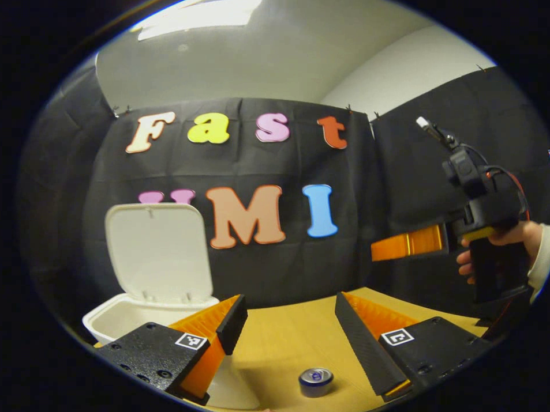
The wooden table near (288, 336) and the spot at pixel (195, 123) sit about 115.1 centimetres from each other.
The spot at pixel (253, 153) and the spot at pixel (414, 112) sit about 102.7 centimetres from each other.
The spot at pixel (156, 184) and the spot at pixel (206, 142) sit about 34.1 centimetres from each other.
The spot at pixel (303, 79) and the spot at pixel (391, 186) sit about 162.2 centimetres from each other.
